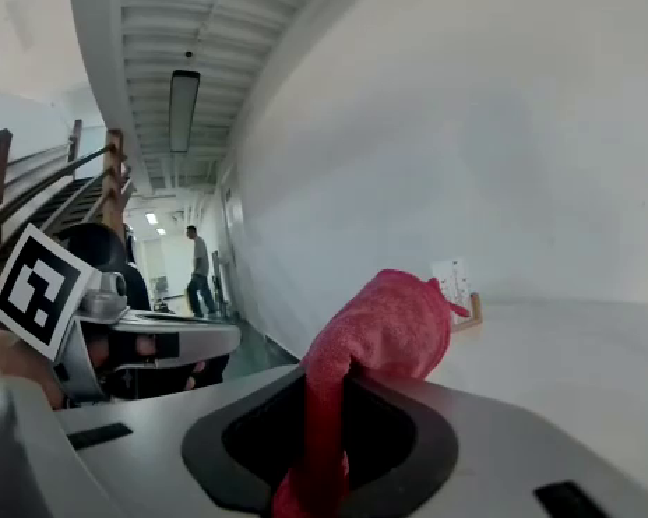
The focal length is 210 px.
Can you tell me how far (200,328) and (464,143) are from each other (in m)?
0.692

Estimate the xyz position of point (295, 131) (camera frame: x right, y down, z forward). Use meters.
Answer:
(-0.177, -0.771, 1.162)

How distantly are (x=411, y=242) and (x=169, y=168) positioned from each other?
152.86 inches

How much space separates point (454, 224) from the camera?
1.789 feet

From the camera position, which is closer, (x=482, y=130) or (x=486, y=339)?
(x=486, y=339)

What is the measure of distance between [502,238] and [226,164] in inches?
127.67

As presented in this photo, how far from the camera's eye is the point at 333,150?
3.003ft

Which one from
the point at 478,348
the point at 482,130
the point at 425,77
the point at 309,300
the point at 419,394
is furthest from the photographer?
the point at 309,300

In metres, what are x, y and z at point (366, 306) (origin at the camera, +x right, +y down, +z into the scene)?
(0.022, 0.025, 0.106)

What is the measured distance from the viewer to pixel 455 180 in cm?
51.7

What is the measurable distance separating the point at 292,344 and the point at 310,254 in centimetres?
89.3

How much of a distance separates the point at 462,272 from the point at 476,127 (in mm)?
402

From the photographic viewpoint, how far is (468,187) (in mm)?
492

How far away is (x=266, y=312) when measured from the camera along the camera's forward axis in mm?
2131

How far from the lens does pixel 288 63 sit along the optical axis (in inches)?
43.63

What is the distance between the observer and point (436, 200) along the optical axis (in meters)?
0.578

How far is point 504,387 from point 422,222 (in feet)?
1.723

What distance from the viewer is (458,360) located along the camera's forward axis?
28.0 cm

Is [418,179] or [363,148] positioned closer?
[418,179]

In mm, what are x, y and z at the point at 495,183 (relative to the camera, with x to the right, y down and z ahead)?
(438, -194, 433)

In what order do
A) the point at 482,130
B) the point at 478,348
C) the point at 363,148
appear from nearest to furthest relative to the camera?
the point at 478,348 < the point at 482,130 < the point at 363,148

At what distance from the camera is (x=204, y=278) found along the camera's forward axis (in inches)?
137.48

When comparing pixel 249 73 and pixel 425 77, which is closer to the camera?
pixel 425 77
